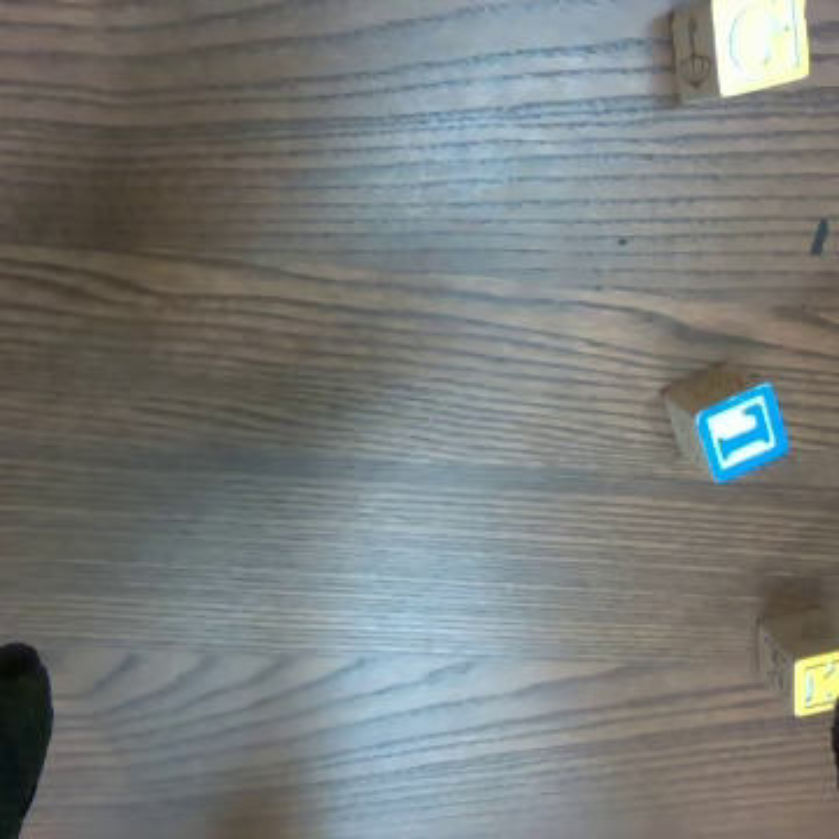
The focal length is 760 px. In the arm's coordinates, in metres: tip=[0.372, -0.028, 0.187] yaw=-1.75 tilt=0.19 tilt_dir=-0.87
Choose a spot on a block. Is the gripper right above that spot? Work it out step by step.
Block: pixel (742, 50)
Where the gripper would land: (365, 351)
Offset right in the image: about 0.118 m
Offset up in the image: about 0.101 m
Image right, in the arm's axes = (cos(yaw), sin(yaw)) = (cos(-1.75), sin(-1.75)) = (-0.178, -0.984)
Image up, in the arm's axes = (-sin(yaw), cos(yaw)) = (0.984, -0.178)
Move = offset right * image right + offset up * image up = 0.118 * (-0.178, -0.984) + 0.101 * (0.984, -0.178) = (0.078, -0.134) m
Goal = tip + move = (0.372, -0.028) + (0.078, -0.134) = (0.450, -0.162) m
Length of the move = sqrt(0.078^2 + (-0.134)^2) = 0.155 m
Lined up (within 0.02 m)? 0.155 >= 0.02, so no
